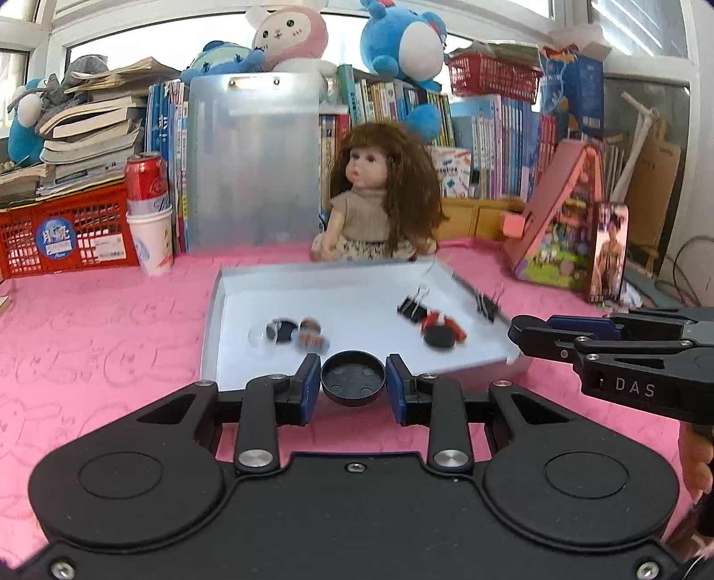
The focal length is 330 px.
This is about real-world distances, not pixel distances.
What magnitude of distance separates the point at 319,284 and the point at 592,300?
1.425ft

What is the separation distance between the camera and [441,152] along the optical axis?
58.7cm

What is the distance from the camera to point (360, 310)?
1.297ft

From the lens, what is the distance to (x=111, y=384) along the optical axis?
24.0 cm

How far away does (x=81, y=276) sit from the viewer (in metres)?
0.429

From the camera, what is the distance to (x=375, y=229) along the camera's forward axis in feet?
1.662

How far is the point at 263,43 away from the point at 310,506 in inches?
27.92

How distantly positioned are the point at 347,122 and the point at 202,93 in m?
0.256

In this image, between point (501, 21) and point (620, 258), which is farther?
point (501, 21)

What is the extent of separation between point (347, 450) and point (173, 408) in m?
0.170

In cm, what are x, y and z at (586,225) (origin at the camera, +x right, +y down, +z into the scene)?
(38.5, -9.3, 45.3)

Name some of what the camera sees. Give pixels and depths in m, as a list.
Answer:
- black binder clip (413,306): 0.389 m
- bench (103,330): 0.310 m
- shallow white cardboard box tray (357,286): 0.448 m

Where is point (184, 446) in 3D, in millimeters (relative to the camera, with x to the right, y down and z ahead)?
(-36, 35, 58)

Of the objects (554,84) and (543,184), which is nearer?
(543,184)

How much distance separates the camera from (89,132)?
0.366m

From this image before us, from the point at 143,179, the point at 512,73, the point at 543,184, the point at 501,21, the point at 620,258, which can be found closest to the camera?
the point at 143,179

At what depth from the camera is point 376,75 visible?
1.811 ft

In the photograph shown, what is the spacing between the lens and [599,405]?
0.827ft
